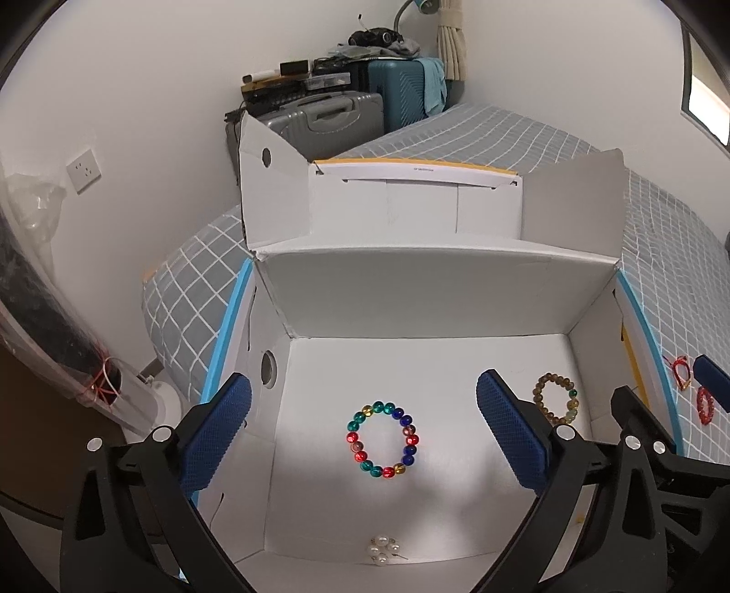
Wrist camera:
Between the spot at x=335, y=324 and the white grid near x=524, y=142, the one closer to the camera is the spot at x=335, y=324.
With the spot at x=438, y=343 set to zero depth, the spot at x=497, y=122 sits at 51.5 cm.
Comparing the spot at x=227, y=243 with the spot at x=428, y=246, the object at greater depth is the spot at x=227, y=243.
The scene depth at the spot at x=333, y=467 is 20.6 cm.
The spot at x=322, y=87 lies at roughly 64.7 cm from the camera.
